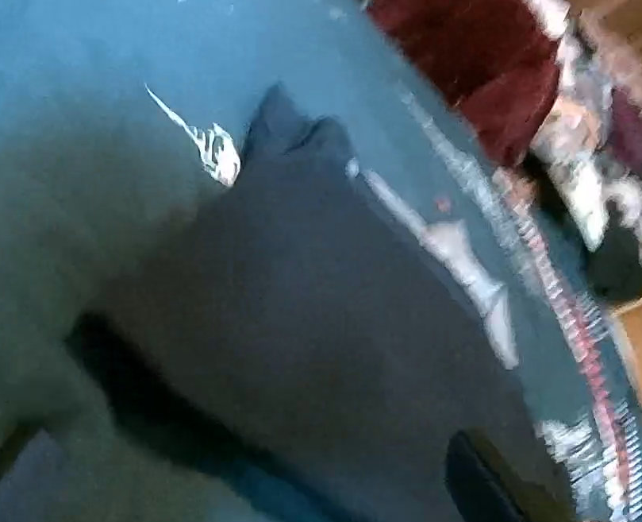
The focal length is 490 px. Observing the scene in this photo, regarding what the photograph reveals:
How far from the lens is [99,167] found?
172 mm

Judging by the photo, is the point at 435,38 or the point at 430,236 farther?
the point at 435,38

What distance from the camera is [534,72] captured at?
1.466m

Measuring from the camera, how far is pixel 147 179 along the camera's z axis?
191mm

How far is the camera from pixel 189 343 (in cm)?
16.0

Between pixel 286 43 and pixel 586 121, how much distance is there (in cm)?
166.8

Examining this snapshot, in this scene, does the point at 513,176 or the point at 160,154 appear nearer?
the point at 160,154

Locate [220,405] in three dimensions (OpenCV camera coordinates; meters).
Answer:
(-0.033, 0.048, 0.156)

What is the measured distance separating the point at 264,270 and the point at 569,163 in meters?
1.754

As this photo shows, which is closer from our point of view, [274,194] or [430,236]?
[274,194]

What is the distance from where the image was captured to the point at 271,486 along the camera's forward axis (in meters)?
0.159

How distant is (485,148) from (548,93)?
34.1 cm

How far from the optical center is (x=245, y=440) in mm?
157

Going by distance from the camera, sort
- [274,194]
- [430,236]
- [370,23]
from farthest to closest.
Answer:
[370,23], [430,236], [274,194]

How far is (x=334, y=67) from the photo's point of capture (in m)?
0.526

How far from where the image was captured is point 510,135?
1.548 m

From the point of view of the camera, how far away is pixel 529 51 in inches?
56.36

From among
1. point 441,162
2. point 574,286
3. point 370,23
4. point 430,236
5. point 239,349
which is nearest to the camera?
point 239,349

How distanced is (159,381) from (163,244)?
0.056 metres

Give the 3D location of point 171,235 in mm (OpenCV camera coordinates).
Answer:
(-58, -10, 186)

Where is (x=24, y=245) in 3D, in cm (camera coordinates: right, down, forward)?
(-9.0, -0.6, 13.1)

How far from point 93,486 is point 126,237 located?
89mm

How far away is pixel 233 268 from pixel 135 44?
136mm
